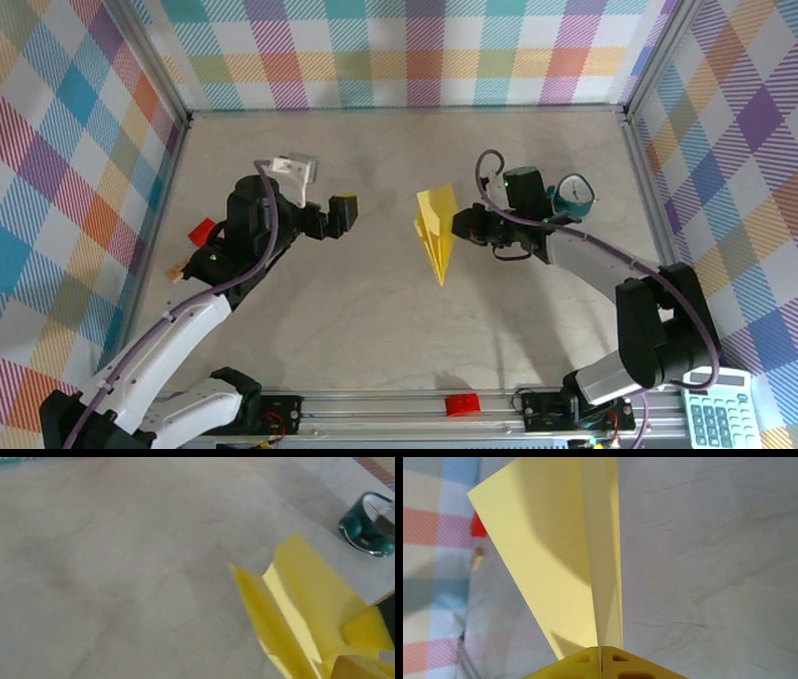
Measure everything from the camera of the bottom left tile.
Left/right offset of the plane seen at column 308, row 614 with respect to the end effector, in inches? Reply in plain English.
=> The sideways correction needed to align the end effector with the plane seen at column 308, row 614 is 5.1 in right.
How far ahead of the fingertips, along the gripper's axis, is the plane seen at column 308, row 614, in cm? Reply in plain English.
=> In the gripper's forward direction, the gap from the tips to the plane seen at column 308, row 614 measures 16.2 cm.
